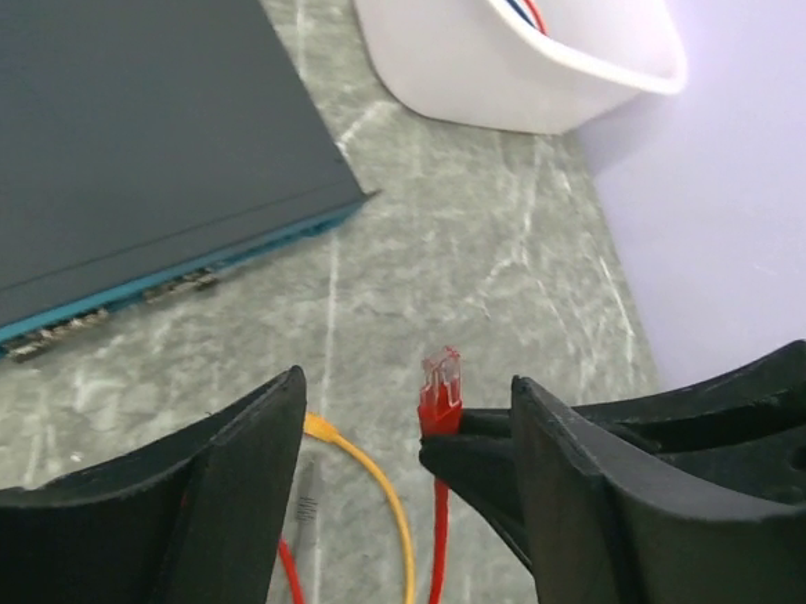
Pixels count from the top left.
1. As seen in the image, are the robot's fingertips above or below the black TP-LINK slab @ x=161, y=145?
below
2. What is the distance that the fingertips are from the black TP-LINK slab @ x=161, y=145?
about 24.1 cm
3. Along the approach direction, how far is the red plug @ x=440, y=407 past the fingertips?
about 0.9 cm
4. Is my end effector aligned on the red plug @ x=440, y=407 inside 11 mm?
no
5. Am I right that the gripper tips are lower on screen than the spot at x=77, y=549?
no
